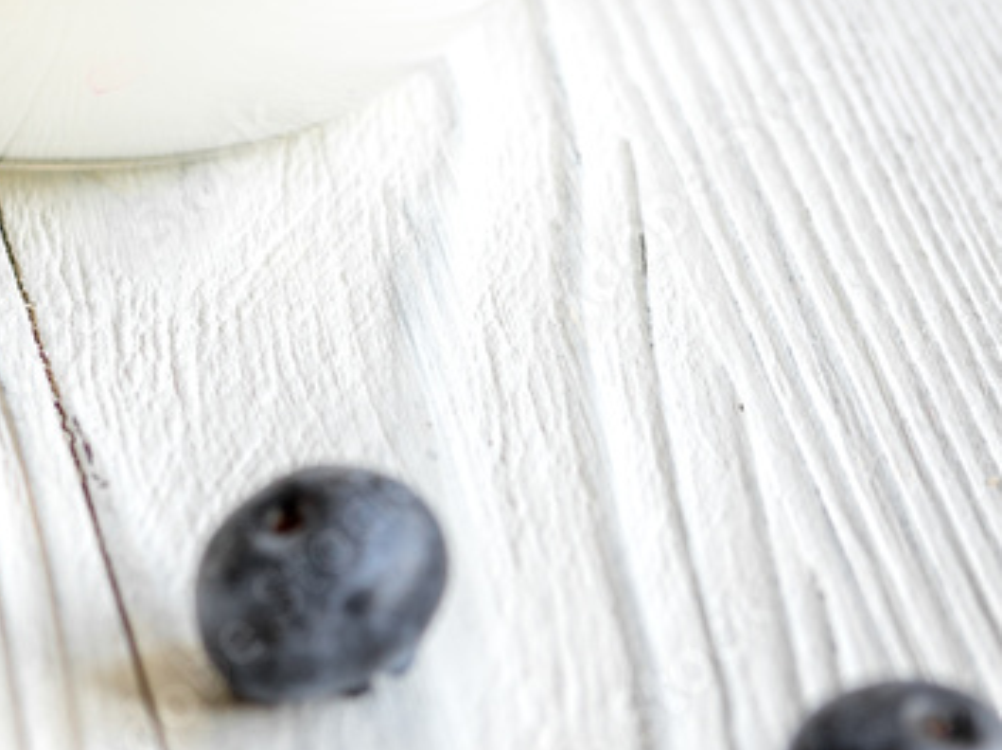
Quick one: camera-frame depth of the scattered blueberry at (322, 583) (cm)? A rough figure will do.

approximately 31 cm

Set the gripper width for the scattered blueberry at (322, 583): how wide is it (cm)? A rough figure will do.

approximately 2 cm

